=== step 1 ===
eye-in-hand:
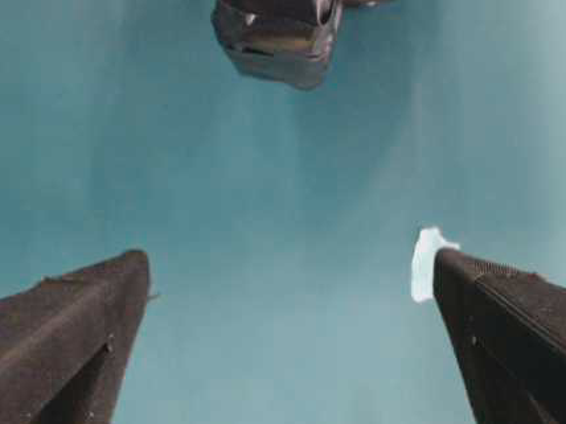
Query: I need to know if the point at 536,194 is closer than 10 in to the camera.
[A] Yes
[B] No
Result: A
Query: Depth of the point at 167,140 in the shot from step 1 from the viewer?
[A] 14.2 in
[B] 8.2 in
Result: B
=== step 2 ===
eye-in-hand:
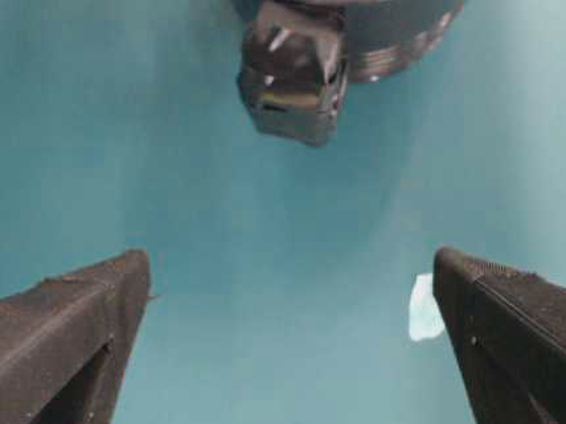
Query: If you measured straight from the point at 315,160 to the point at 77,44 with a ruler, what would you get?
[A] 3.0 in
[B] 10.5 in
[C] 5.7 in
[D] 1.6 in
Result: A
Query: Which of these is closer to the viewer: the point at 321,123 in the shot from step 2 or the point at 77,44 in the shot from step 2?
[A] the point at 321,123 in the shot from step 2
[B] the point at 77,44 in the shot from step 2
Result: A
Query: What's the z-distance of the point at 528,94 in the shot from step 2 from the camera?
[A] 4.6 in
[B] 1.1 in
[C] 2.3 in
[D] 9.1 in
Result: D
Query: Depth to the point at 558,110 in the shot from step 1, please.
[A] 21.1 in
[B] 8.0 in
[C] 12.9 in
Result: B
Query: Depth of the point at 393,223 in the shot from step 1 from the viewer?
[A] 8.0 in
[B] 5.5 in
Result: A
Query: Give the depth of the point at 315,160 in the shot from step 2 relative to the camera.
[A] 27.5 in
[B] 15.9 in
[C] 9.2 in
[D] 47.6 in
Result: C
